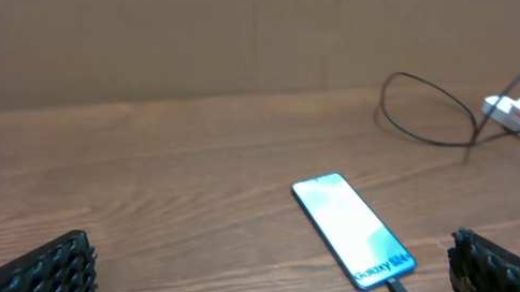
[INFO] remaining fingertip advance to the phone at (374, 258): 20.1cm.
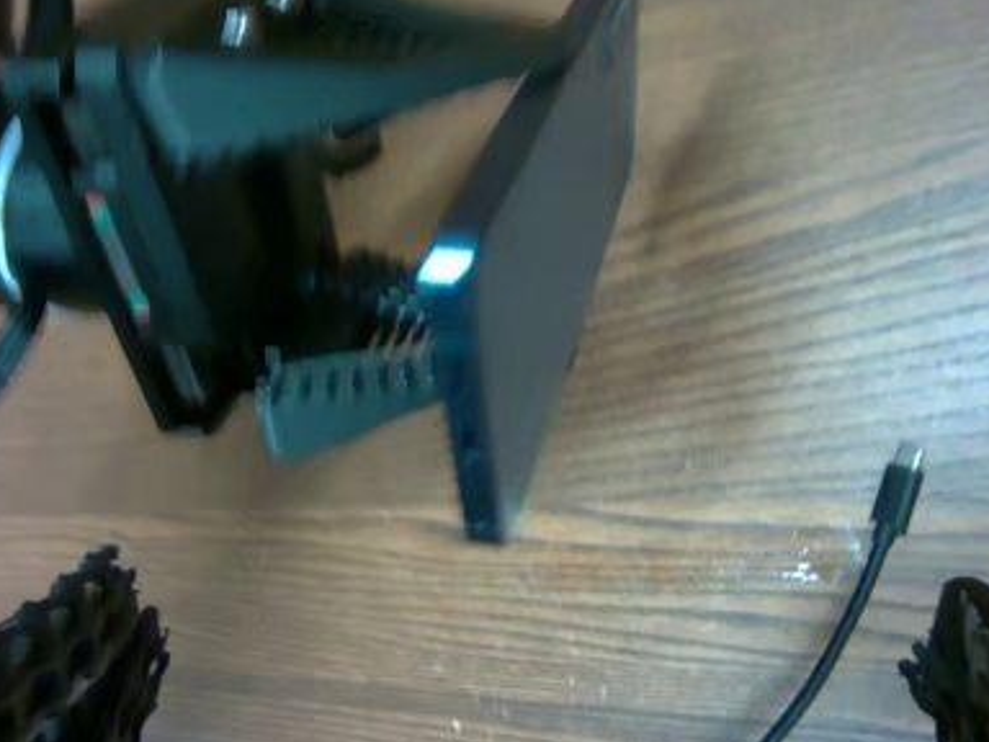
[INFO] remaining fingertip advance to the connector at (902, 477): 15.3cm.
